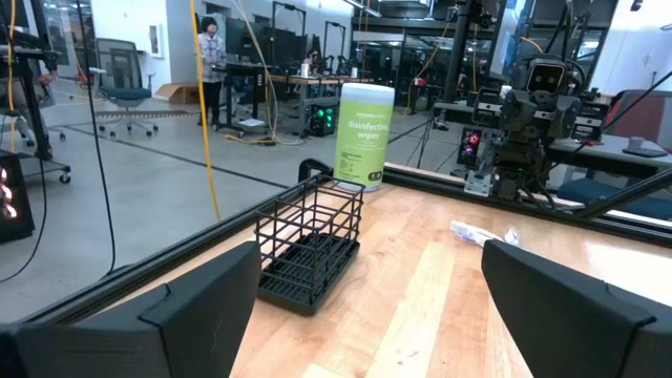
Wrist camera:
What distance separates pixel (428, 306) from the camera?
about 38.5 centimeters
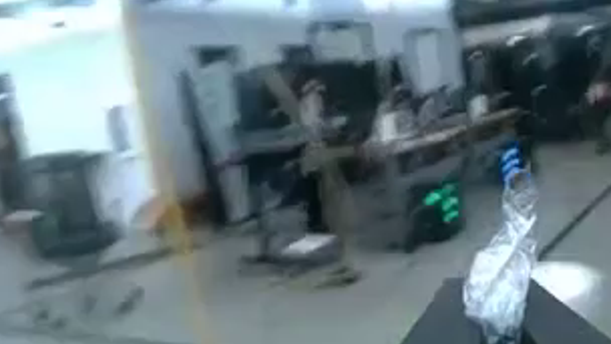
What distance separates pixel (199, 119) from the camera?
about 518.2 centimeters
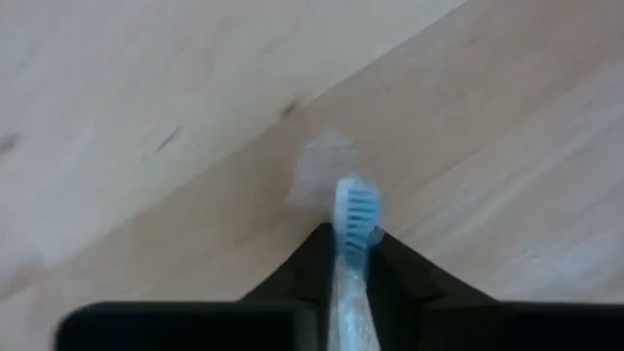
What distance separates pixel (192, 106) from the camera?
about 9.6 centimeters
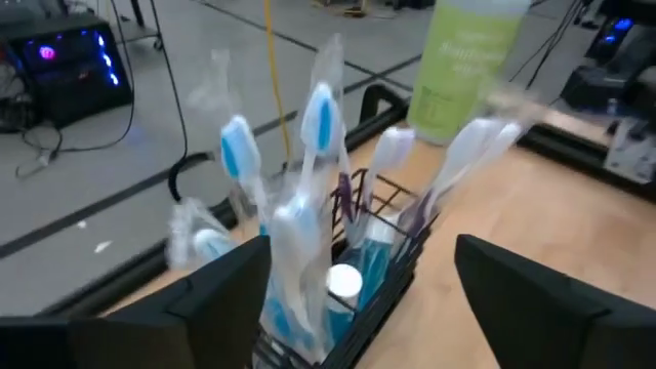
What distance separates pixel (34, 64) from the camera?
about 166.6 centimeters
